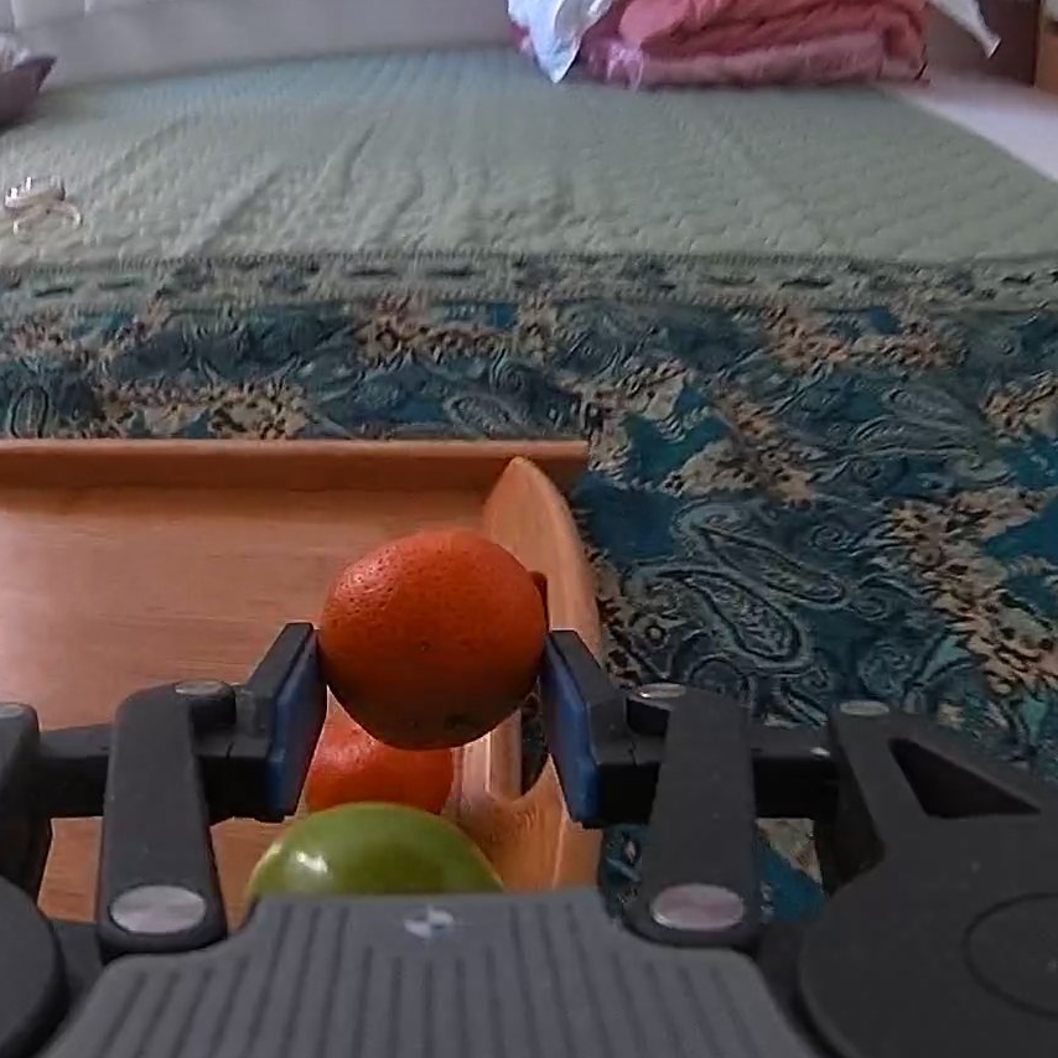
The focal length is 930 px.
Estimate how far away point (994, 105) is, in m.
1.099
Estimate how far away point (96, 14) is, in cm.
152.6
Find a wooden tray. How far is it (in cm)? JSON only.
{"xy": [61, 580], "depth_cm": 32.0}
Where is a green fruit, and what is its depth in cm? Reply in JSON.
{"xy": [371, 848], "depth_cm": 16.1}
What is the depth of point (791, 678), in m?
0.263
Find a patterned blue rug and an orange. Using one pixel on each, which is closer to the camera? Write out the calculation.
Patterned blue rug: pixel (1004, 501), depth ≈ 32.6 cm
Orange: pixel (432, 629), depth ≈ 12.5 cm
Compare the depths: 12.5 < 32.6
Closer: orange
